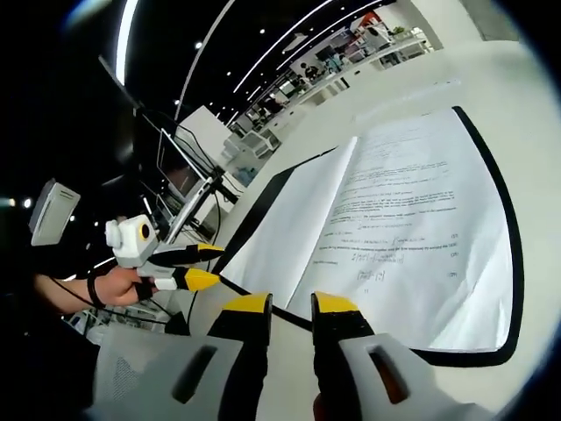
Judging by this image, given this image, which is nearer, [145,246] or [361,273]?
[361,273]

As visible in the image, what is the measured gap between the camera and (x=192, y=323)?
28.7cm

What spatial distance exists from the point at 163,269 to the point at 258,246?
0.520 feet

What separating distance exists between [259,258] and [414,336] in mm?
232

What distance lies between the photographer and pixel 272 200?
40.5 cm

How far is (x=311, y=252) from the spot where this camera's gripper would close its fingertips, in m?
0.075

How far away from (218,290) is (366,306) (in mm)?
274

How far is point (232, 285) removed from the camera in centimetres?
28.0

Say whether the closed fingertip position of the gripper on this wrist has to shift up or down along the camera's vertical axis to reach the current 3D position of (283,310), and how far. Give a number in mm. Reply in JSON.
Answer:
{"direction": "down", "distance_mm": 39}

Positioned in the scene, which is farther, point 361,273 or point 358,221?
point 358,221

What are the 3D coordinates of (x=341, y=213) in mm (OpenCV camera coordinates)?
(59, -1, 199)

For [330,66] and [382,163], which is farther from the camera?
[330,66]

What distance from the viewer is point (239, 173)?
13.275ft

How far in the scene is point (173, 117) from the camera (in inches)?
136.54

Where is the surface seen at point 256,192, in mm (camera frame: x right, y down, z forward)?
(-94, -66, 554)

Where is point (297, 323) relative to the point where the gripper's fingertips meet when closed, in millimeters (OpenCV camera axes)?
(5, 40, 27)

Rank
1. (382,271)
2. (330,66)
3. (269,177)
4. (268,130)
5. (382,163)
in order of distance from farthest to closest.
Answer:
(330,66) > (268,130) > (269,177) > (382,163) > (382,271)

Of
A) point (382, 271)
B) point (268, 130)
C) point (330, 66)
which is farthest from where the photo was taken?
point (330, 66)

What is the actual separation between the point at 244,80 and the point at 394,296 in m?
6.050

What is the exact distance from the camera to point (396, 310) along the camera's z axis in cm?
9.2

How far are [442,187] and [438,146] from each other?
0.068 m

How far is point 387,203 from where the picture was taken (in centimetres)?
15.9

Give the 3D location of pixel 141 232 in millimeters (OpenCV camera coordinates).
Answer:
(-216, 27, 211)

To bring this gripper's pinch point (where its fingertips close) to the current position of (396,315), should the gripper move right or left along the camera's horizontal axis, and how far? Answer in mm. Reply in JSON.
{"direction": "right", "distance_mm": 65}

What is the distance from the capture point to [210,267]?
1.328 ft

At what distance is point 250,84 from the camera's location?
4496 millimetres

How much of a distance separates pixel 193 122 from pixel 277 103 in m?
2.301
